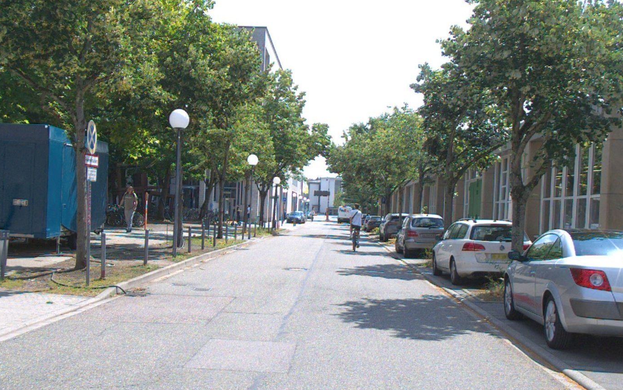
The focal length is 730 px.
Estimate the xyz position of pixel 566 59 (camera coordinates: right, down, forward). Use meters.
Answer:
(4.49, -2.26, 13.26)

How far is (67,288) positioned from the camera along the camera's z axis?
13049mm

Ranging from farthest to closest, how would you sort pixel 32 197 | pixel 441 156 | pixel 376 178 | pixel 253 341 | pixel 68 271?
pixel 376 178
pixel 441 156
pixel 32 197
pixel 68 271
pixel 253 341

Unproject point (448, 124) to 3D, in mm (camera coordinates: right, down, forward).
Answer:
(4250, -2074, 23127)

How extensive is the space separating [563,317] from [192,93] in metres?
15.2

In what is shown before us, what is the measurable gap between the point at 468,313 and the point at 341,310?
2.13 meters

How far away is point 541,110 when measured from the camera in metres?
13.9

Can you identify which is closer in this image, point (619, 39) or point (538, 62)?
point (619, 39)

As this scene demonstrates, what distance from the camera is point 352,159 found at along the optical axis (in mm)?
49293

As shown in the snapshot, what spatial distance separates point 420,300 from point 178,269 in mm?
6951

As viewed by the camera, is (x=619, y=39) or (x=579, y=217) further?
(x=579, y=217)

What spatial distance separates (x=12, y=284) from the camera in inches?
508

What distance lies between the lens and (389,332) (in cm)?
1003

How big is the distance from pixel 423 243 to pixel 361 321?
17510 millimetres

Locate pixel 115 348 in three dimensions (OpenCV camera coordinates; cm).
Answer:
(-220, 164, 812)

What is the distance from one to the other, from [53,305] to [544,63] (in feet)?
33.6

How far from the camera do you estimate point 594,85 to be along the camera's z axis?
13.0m

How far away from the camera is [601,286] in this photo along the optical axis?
824 centimetres

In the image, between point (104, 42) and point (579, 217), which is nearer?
point (104, 42)

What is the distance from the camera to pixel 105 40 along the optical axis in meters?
13.5

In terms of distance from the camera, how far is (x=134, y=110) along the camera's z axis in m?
21.5

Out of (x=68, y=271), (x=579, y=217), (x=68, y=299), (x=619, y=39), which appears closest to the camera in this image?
(x=68, y=299)

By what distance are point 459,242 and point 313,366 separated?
10003 mm
